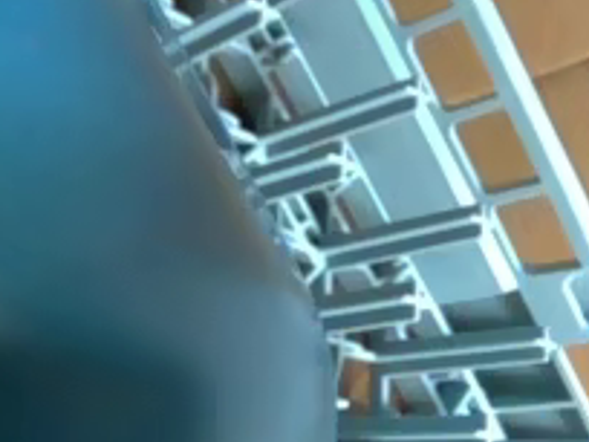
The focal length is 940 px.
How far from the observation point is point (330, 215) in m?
0.395

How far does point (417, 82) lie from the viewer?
37.6 cm

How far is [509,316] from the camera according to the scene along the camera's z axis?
15.80 inches

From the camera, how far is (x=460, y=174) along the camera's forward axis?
38.6 centimetres

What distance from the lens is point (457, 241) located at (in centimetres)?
38.9

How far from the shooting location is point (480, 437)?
40.5 cm

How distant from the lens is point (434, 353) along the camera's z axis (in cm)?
40.3

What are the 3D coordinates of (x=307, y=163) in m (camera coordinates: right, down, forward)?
(0.004, -0.024, 0.383)

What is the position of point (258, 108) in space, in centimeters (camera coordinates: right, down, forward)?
(-1.6, -4.8, 39.6)

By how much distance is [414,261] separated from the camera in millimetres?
393

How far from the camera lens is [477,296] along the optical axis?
0.400 m
